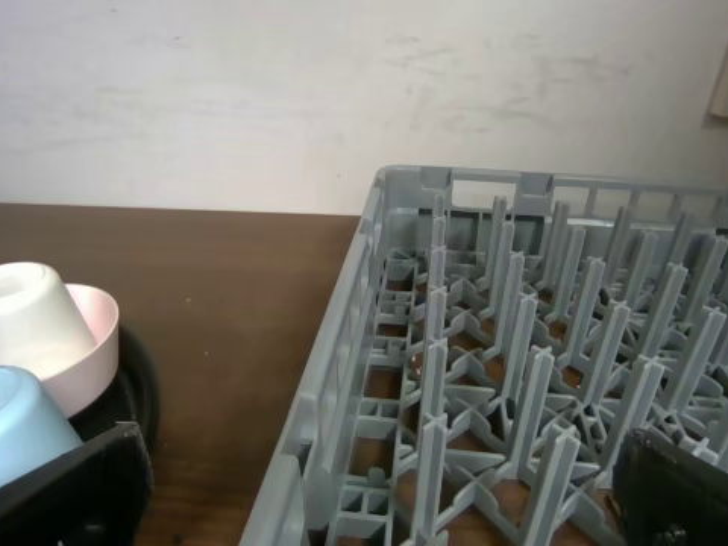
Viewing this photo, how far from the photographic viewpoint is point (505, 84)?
534 millimetres

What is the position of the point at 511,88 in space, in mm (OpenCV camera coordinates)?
(164, -204, 536)

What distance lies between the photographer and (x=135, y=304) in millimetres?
452

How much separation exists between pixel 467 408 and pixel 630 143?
0.415 metres

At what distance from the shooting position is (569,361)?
1.197 ft

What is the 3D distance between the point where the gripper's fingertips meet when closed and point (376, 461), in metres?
0.211

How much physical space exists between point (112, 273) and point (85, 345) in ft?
0.635

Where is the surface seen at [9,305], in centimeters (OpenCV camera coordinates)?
(-20.6, 1.9, 29.2)

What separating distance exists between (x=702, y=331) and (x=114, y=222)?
60.5cm

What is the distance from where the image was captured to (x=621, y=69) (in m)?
0.516

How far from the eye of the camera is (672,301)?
33.4 centimetres

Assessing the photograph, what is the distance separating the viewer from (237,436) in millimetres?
320

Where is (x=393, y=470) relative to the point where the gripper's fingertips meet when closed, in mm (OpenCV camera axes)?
(14, 75, 177)

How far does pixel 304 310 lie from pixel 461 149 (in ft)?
0.909

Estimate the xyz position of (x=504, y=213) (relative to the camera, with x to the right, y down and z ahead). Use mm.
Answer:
(129, -55, 447)

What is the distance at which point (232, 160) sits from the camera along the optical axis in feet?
1.977

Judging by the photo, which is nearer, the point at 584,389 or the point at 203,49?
the point at 584,389

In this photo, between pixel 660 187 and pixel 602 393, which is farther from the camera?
pixel 660 187

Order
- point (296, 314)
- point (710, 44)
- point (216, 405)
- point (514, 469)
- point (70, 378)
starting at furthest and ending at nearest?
point (710, 44) > point (296, 314) > point (216, 405) > point (70, 378) > point (514, 469)

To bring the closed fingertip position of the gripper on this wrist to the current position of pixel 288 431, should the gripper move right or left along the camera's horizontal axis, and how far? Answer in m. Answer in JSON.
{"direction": "left", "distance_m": 0.032}

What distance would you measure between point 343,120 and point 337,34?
0.091 meters

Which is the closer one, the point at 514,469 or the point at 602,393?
the point at 514,469

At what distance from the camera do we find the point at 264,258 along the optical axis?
0.528 metres

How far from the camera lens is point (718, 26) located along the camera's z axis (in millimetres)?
488

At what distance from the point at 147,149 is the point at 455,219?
0.387 metres

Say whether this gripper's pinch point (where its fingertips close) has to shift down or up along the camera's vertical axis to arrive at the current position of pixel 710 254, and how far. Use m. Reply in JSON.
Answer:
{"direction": "up", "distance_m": 0.050}

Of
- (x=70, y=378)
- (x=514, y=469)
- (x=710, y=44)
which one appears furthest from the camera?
(x=710, y=44)
